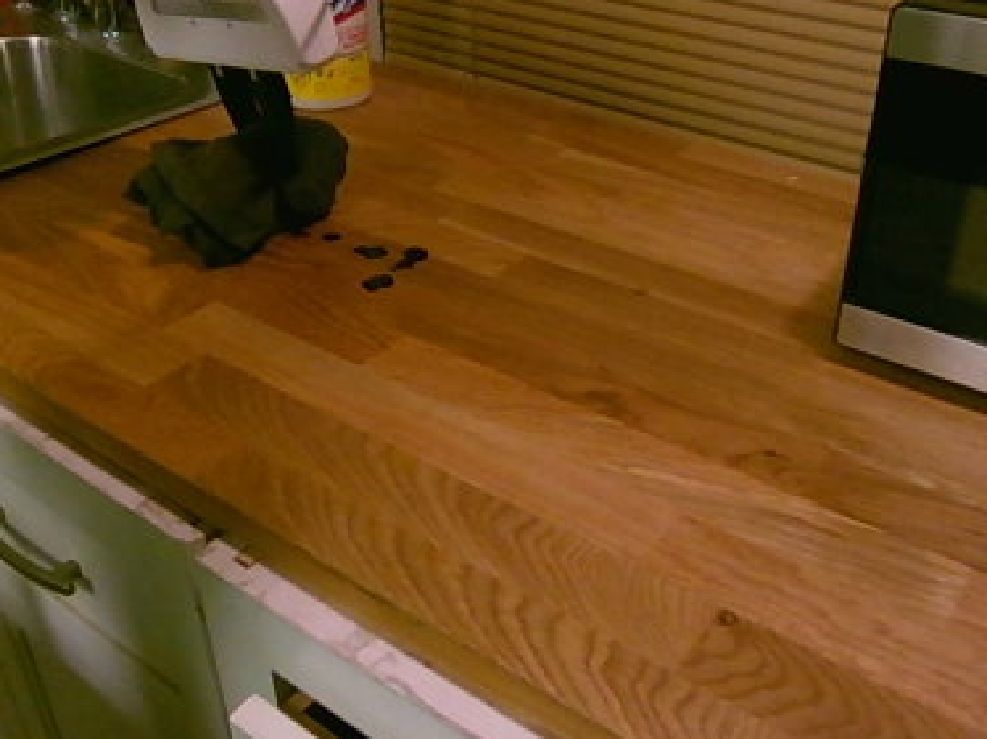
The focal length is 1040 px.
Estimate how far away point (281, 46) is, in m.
0.754
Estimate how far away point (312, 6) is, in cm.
74.4
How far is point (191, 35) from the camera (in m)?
0.818
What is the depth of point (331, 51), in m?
0.762
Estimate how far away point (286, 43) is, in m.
0.748
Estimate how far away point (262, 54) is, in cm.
77.3
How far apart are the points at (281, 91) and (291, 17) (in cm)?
10.2
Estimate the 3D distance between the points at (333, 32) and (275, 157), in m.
0.133
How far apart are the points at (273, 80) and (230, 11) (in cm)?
6.2
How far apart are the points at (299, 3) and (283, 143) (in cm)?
14.3
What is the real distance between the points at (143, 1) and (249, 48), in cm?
12.3
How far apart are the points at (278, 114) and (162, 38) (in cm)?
11.8
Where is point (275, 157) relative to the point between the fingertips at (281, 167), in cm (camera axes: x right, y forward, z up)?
0.2, -2.5, 0.5
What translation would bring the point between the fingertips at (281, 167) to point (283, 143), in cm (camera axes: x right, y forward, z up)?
0.8, -2.7, 1.6
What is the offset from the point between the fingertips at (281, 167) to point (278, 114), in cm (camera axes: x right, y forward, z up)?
0.8, -4.2, 3.6
